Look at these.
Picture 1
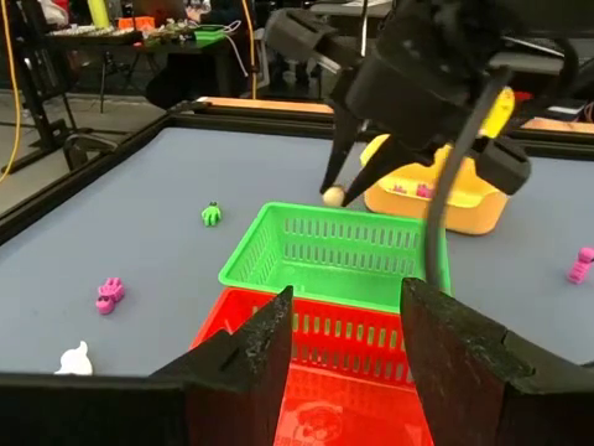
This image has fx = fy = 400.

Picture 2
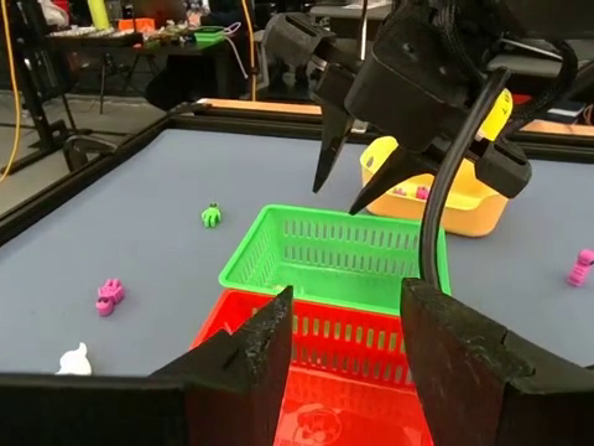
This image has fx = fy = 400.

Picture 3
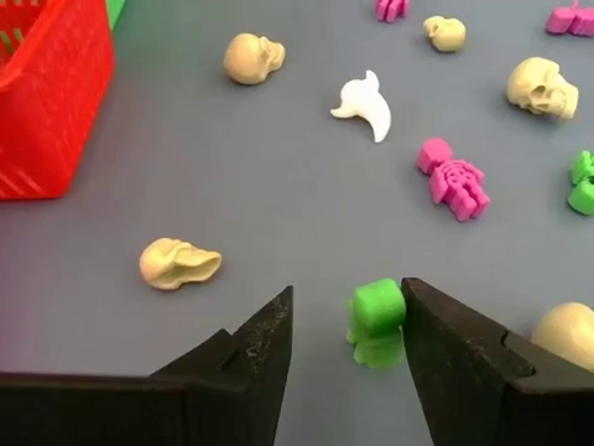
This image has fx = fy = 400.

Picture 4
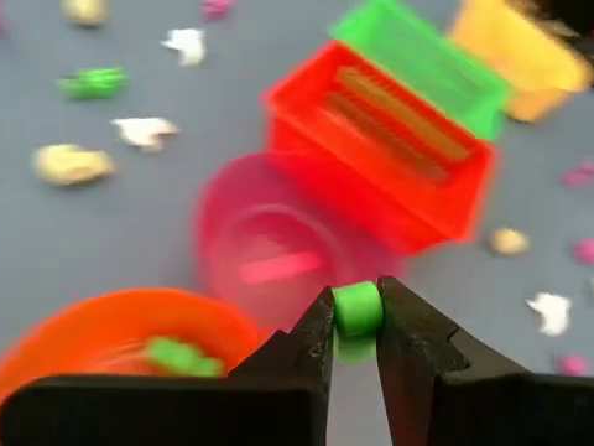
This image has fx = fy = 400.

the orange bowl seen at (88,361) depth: 17.4 centimeters
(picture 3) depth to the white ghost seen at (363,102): 17.8 centimeters
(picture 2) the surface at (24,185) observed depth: 239.9 centimeters
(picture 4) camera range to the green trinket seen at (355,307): 8.9 centimeters
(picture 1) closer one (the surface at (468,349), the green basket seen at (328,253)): the surface at (468,349)
